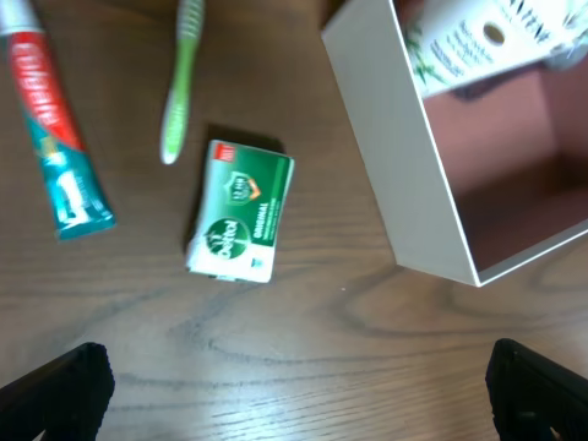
Along the approach vector, what's the offset from the TCP to the green-and-white toothbrush at pixel (186, 49)?
Answer:
Only counting the approach direction, the green-and-white toothbrush at pixel (186, 49) is forward of the fingertip plane by 21.5cm.
Should the TCP slide left or right to align with the green-and-white toothbrush at pixel (186, 49)?
Answer:
To bring the tool in line with the green-and-white toothbrush at pixel (186, 49), nudge it left.
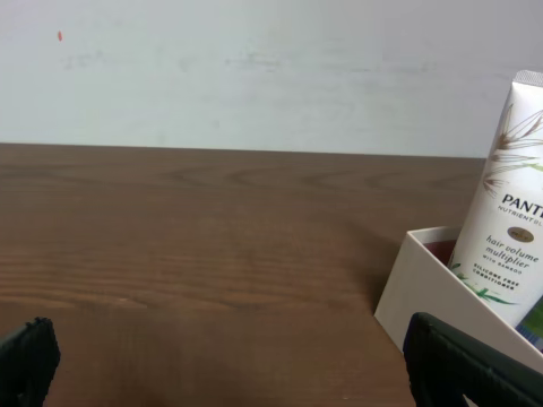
Along the approach vector, what's the offset from the TCP to the tube at pixel (519, 239)?
Answer:
Only counting the approach direction, the tube at pixel (519, 239) is forward of the fingertip plane by 11.5cm.
Should the TCP slide left or right to align with the tube at pixel (519, 239)?
Answer:
To bring the tool in line with the tube at pixel (519, 239), nudge it right.
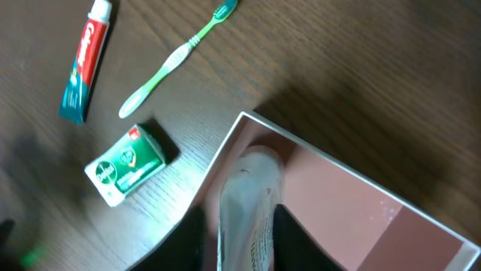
Along the approach vector, what's the offset from the TCP to the soap at pixel (132, 160)?
Answer:
Only counting the approach direction, the soap at pixel (132, 160) is forward of the fingertip plane by 15.4cm.
Should the TCP slide left or right to align with the soap at pixel (132, 160)?
Answer:
To bring the tool in line with the soap at pixel (132, 160), nudge it left.
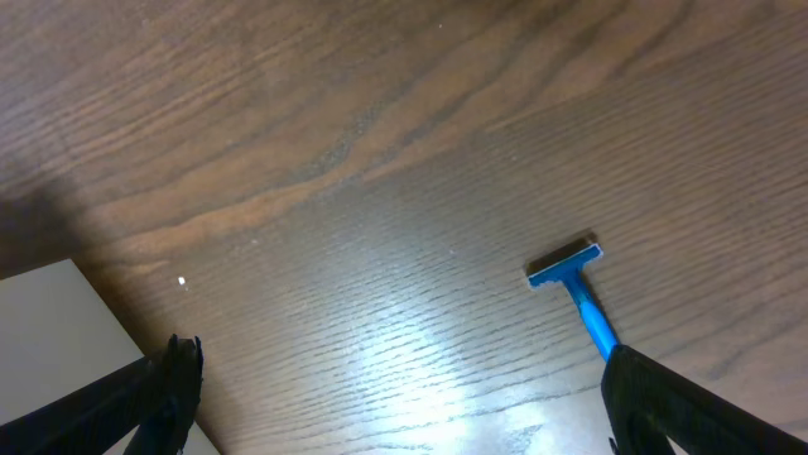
Along the approach vector, what's the offset from the TCP to the blue razor at pixel (559, 267)?
Answer:
Only counting the approach direction, the blue razor at pixel (559, 267) is forward of the fingertip plane by 12.6cm.
Should the TCP slide left or right to align with the blue razor at pixel (559, 267)?
Answer:
To bring the tool in line with the blue razor at pixel (559, 267), nudge it right.
